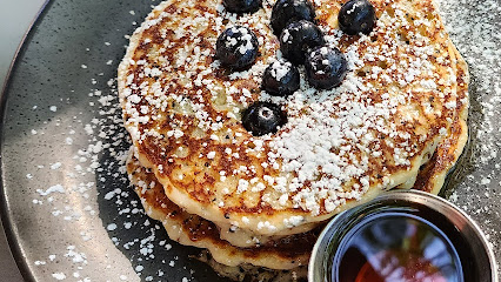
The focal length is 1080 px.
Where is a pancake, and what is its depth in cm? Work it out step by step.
Pixel: (319, 125)
Opposite edges: (128, 129), (465, 68)
Apparent size = sqrt((465 - 128)^2 + (129 - 68)^2) = 342 px
Real size: about 14.1 cm
Distance = focal length * real size / apparent size = 1080 * 14.1 / 342 = 44.5 cm
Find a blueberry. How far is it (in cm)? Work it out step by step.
Pixel: (236, 47)
Opposite edges: (234, 26), (240, 69)
Apparent size = sqrt((240 - 234)^2 + (69 - 26)^2) = 43 px
Real size: about 1.8 cm
Distance = focal length * real size / apparent size = 1080 * 1.8 / 43 = 45.2 cm
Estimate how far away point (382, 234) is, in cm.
41.4
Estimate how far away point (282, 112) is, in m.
0.44
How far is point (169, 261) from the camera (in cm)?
42.4
